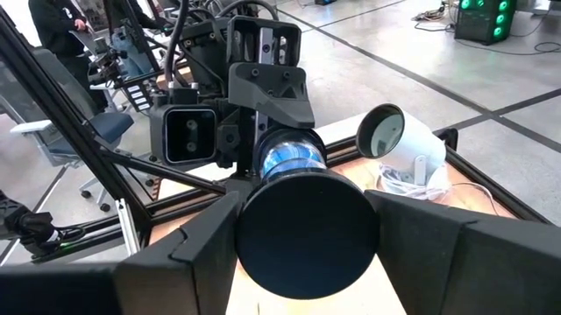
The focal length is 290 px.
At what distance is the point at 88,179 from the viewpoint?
8.628 feet

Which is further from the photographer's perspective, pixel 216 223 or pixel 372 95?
pixel 372 95

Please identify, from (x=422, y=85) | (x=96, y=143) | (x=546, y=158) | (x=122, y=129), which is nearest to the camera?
(x=96, y=143)

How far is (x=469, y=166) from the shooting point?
0.600 metres

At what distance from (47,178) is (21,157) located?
934mm

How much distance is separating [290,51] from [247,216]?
0.587 feet

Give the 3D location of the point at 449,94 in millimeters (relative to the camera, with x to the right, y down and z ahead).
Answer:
(1435, -525, 2389)

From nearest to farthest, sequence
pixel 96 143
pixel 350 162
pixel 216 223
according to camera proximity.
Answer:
pixel 216 223 < pixel 96 143 < pixel 350 162

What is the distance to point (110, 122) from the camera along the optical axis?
2.177 meters

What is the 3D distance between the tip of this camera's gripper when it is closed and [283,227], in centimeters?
2.2

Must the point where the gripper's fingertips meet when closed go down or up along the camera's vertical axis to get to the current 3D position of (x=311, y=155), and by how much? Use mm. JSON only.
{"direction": "up", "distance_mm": 19}

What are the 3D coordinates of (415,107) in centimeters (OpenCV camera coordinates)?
(112.0, -40.5, 234.1)

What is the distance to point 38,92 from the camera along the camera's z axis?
48.6 centimetres

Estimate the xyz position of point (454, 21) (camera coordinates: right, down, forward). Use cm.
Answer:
(213.0, -164.0, 343.1)

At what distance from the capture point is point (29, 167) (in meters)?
3.085

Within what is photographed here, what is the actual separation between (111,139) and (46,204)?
1.023m

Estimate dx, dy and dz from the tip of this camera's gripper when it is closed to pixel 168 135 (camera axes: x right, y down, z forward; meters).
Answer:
(-0.097, -0.035, 0.112)

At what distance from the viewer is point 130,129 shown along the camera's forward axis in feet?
9.667

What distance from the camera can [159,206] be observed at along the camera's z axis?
72.9 centimetres

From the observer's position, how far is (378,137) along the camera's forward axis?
0.574 meters

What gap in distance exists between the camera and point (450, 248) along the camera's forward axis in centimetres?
6.1

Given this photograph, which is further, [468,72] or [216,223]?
[468,72]

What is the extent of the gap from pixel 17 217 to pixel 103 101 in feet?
6.632

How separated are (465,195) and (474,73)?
255.1cm

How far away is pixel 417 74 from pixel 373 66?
0.510 metres

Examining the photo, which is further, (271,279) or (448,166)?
(448,166)

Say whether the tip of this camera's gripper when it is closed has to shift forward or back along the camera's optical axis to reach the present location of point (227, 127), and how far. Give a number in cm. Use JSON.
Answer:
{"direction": "forward", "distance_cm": 12.5}
